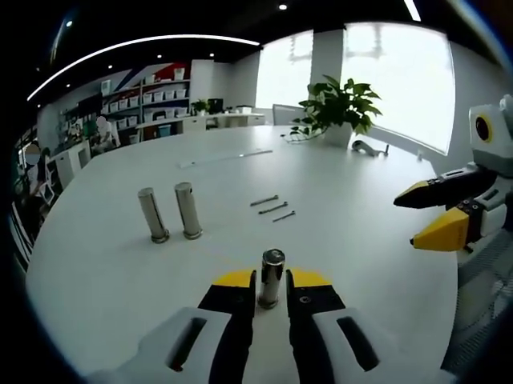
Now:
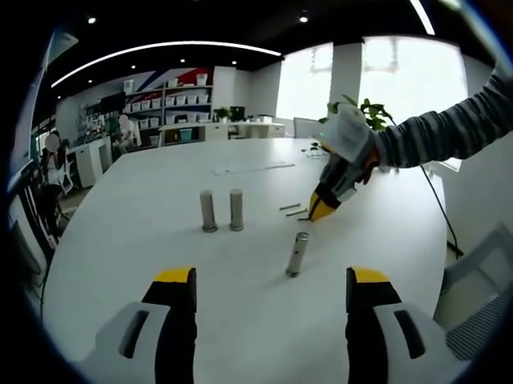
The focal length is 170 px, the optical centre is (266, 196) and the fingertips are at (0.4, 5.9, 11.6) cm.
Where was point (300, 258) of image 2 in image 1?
[275, 285]
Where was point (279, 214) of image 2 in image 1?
[250, 211]
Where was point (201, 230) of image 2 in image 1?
[150, 240]
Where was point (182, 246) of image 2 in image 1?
[126, 263]
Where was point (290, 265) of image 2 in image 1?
[264, 292]
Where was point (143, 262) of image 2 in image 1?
[89, 283]
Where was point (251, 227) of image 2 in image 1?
[211, 232]
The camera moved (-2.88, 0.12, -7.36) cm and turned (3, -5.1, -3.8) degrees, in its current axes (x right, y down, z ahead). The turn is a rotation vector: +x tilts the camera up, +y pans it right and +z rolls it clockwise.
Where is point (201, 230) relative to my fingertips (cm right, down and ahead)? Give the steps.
In image 1: (150, 240)
Lens distortion: too large to triangulate
Estimated depth ≈ 25.8 cm
Right of the camera ≈ -10.6 cm
Down from the camera ≈ 5.5 cm
From the fingertips = (right, down, depth) - fingertips = (-10.6, 5.5, 25.8) - (0.4, 5.9, 11.6) = (-11.0, -0.4, 14.2) cm
Would closing now pinch that exact spot? no
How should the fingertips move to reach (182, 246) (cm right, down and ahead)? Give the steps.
In image 1: (126, 263)
Lens distortion: too large to triangulate
Estimated depth ≈ 21.8 cm
Right of the camera ≈ -12.3 cm
Down from the camera ≈ 7.4 cm
From the fingertips = (right, down, depth) - fingertips = (-12.3, 7.4, 21.8) - (0.4, 5.9, 11.6) = (-12.7, 1.5, 10.2) cm
Would closing now pinch that exact spot? no
